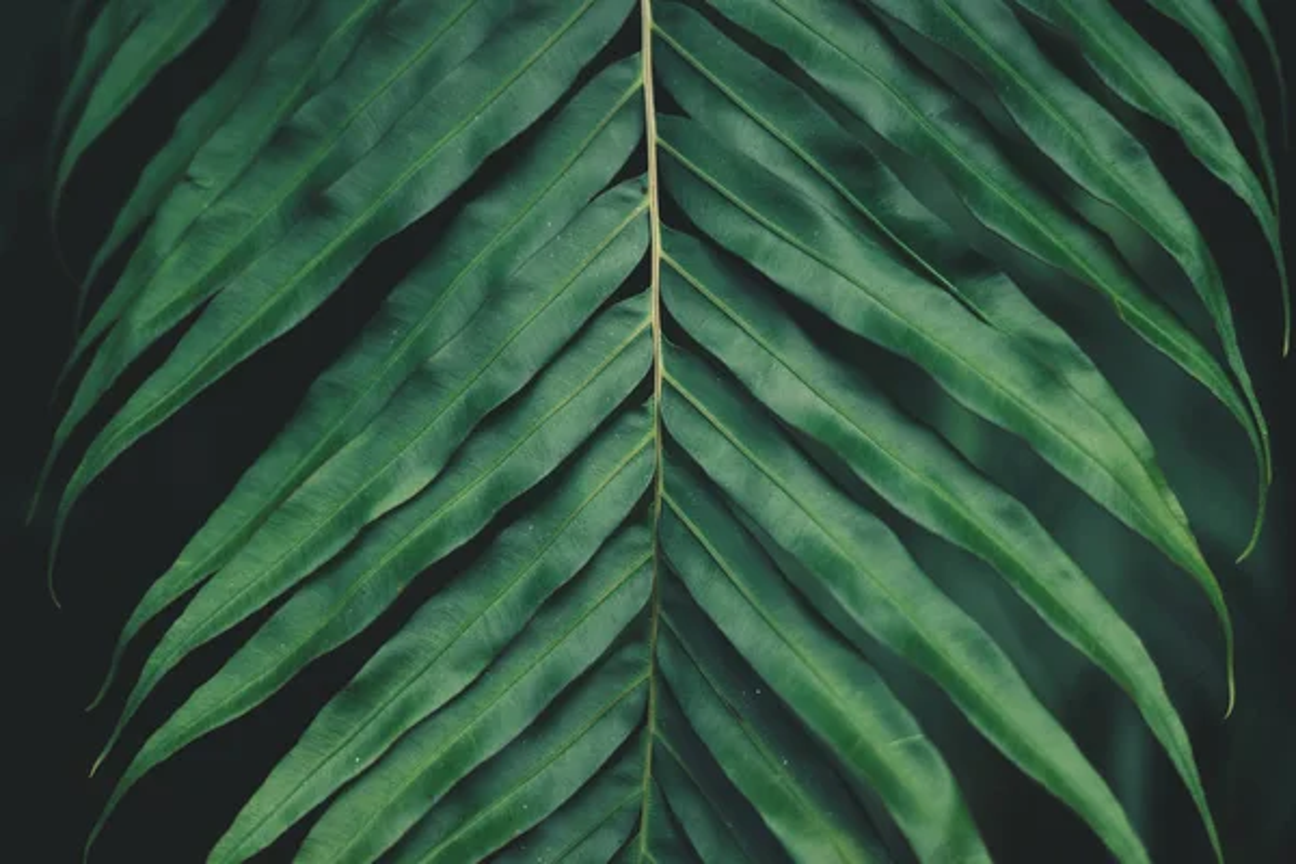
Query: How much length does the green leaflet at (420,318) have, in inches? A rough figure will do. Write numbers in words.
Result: six inches
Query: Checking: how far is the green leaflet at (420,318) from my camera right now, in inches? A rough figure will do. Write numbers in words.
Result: fifteen inches
